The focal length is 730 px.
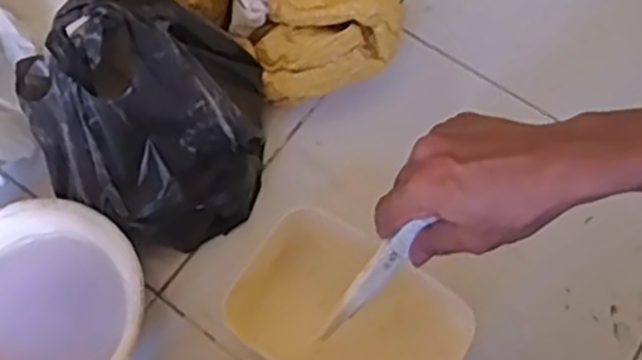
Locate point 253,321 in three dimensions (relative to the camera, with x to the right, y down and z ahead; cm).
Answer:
(-5.9, 12.0, 63.7)

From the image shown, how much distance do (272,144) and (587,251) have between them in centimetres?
34.3

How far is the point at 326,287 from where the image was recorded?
69.8cm

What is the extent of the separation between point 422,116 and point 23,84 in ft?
1.294

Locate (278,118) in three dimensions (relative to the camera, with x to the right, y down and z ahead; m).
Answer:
(-0.048, -0.069, 0.809)

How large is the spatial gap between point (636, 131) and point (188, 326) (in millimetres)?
465

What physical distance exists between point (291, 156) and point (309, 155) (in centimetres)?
1.9

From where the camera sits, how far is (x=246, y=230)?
76.6 cm

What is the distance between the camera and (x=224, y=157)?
707mm

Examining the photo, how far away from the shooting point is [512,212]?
43.7cm

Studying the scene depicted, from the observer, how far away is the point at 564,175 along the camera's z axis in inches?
16.60

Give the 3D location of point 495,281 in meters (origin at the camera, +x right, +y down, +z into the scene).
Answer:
(0.169, 0.097, 0.728)

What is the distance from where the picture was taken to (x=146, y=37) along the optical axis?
57.3 centimetres

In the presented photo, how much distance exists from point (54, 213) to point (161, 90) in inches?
7.63

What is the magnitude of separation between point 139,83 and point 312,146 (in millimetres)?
237

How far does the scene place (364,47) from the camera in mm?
778

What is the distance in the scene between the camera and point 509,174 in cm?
43.2

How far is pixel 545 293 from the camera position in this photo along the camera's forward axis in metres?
0.731
